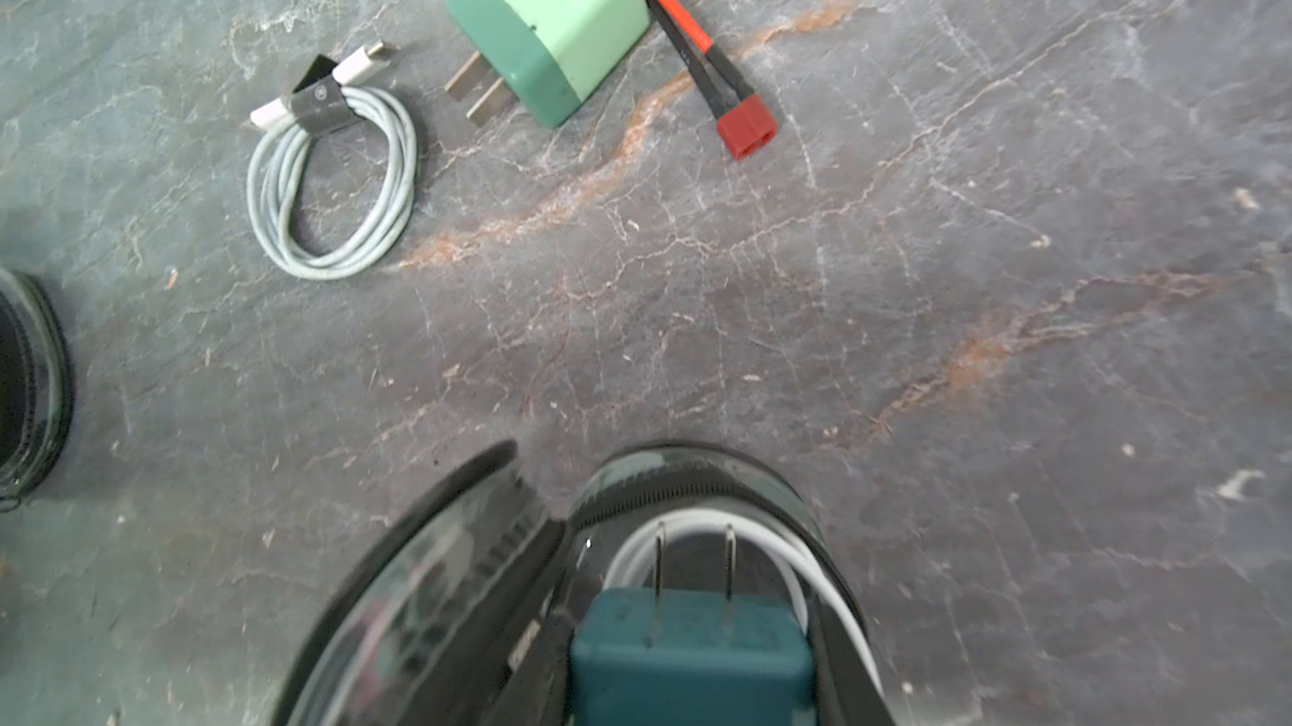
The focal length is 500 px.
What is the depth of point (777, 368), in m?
0.136
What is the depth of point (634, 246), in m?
0.151
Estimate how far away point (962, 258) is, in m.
0.126
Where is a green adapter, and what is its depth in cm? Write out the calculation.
Position in the image: (549, 3)
Edge pixels: (467, 35), (641, 35)
Apparent size = 641 - 467 = 174 px
Actual size ≈ 5.0 cm
Depth = focal length × actual size / apparent size = 500 × 5.0 / 174 = 14.4 cm
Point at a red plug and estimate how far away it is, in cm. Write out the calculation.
Position in the image: (746, 126)
Edge pixels: (724, 142), (769, 112)
Apparent size = √((769 - 724)² + (142 - 112)²) = 54 px
Actual size ≈ 1.4 cm
Depth = focal length × actual size / apparent size = 500 × 1.4 / 54 = 13.0 cm
